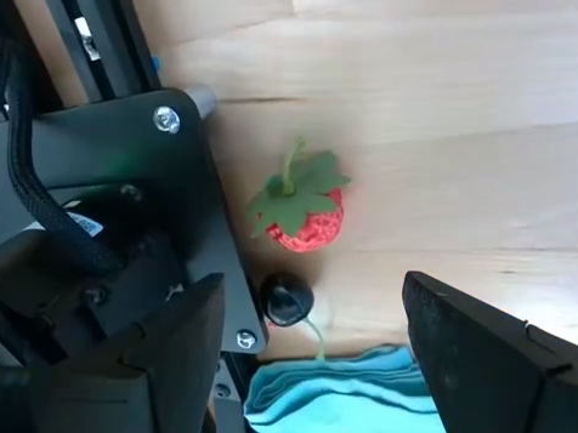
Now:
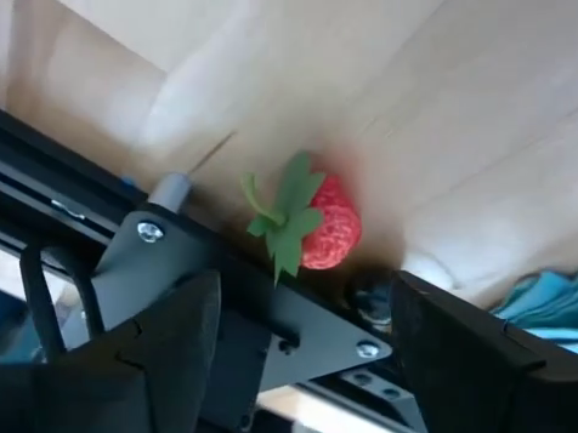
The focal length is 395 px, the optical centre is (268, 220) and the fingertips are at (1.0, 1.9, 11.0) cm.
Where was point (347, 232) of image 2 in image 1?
[331, 233]
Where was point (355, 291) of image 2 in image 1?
[276, 285]
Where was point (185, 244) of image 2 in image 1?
[179, 152]
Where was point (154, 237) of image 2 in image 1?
[169, 128]
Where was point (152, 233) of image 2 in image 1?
[168, 123]
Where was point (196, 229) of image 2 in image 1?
[200, 148]
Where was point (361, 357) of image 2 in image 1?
[237, 344]
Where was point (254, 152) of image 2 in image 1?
[293, 125]
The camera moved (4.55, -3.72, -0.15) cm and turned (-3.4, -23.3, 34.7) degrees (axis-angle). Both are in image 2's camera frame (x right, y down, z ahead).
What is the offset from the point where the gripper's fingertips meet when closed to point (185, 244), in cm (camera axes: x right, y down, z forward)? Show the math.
Match in image 1: (179, 152)
Lens distortion: small
Without the rotation = (179, 152) rotated by (3.4, 23.3, -34.7) degrees = (303, 146)
Parallax in x = 303 - 185 = 118 px
Pixels from centre = 303 - 268 = 35 px
Depth = (focal length * move right - pixels from centre * move ahead) / parallax = (395 * 4.55 - 35 * (-0.15)) / 118 = (1797.25 - (-5.25)) / 118 = 1802.5 / 118 = 15.3 cm
Right of the camera = (x - centre x) * depth / focal length = (185 - 268) * 15.3 / 395 = -3.2 cm
Down from the camera = (y - centre y) * depth / focal length = (244 - 220) * 15.3 / 395 = 0.9 cm
From the fingertips = (right, down, depth) - fingertips = (-3.2, 0.9, 15.3) - (1.0, 1.9, 11.0) = (-4.2, -1.0, 4.3) cm
Would closing now pinch that exact spot? no
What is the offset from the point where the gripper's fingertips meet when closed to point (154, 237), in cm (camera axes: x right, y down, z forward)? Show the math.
Match in image 1: (169, 128)
Lens distortion: small
Without the rotation = (169, 128) rotated by (3.4, 23.3, -34.7) degrees = (282, 133)
Parallax in x = 282 - 154 = 128 px
Pixels from centre = 282 - 268 = 14 px
Depth = (focal length * move right - pixels from centre * move ahead) / parallax = (395 * 4.55 - 14 * (-0.15)) / 128 = (1797.25 - (-2.1)) / 128 = 1799.35 / 128 = 14.1 cm
Right of the camera = (x - centre x) * depth / focal length = (154 - 268) * 14.1 / 395 = -4.1 cm
Down from the camera = (y - centre y) * depth / focal length = (237 - 220) * 14.1 / 395 = 0.6 cm
From the fingertips = (right, down, depth) - fingertips = (-4.1, 0.6, 14.1) - (1.0, 1.9, 11.0) = (-5.1, -1.3, 3.1) cm
Would closing now pinch that exact spot? no
